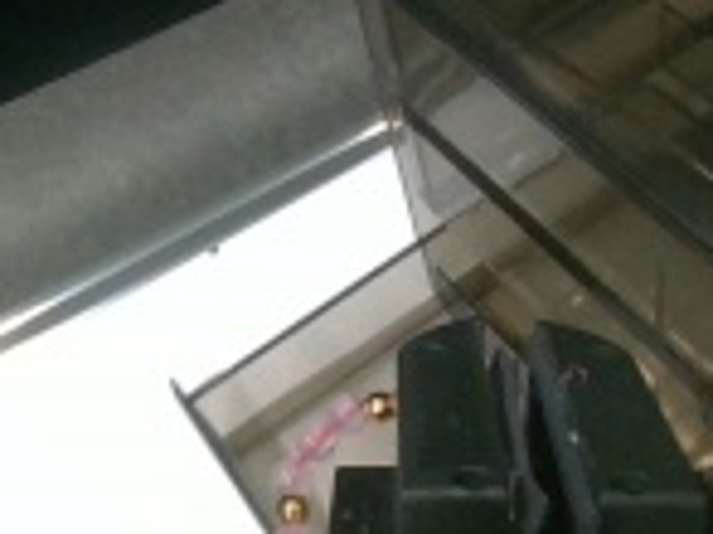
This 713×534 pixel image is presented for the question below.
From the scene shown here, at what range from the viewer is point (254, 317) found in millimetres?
281

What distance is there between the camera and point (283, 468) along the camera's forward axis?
24.9 centimetres

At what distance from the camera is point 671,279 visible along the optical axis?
0.154 meters

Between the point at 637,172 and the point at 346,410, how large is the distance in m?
0.120

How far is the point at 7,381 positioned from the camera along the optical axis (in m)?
0.285

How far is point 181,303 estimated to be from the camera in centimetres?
29.0

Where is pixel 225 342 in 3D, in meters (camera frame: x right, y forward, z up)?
(-0.034, 0.279, -0.020)

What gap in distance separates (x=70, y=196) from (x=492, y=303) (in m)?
1.028

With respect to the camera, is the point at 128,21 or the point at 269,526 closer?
the point at 269,526

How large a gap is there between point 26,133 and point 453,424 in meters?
1.246

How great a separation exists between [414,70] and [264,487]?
104 mm

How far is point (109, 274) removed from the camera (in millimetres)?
1120

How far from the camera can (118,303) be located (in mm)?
294

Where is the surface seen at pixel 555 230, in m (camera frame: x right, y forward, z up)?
(0.035, 0.183, 0.006)

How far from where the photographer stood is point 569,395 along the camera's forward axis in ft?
0.291

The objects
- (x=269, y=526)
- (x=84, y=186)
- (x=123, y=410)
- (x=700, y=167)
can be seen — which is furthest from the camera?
(x=84, y=186)

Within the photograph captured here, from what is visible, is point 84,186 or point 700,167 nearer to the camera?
point 700,167

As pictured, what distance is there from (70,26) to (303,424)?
1024mm

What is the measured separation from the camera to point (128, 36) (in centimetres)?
124.4

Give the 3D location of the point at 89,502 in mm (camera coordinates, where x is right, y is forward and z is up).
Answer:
(-65, 255, -57)

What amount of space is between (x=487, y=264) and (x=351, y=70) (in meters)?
1.024

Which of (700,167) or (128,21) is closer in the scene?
(700,167)

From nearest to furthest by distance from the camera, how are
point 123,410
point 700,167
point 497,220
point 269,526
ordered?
point 700,167 < point 497,220 < point 269,526 < point 123,410
